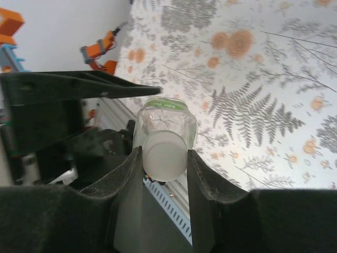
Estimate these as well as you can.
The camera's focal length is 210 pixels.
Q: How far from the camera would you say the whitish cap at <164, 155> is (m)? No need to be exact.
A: 0.14 metres.
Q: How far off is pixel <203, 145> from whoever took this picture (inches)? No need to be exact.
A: 16 inches.
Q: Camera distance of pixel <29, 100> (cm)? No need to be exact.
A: 14 centimetres.
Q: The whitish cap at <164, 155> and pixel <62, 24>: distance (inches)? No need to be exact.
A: 23 inches.
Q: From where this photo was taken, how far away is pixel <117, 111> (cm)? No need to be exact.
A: 63 centimetres.
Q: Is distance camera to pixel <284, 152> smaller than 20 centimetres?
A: Nope.
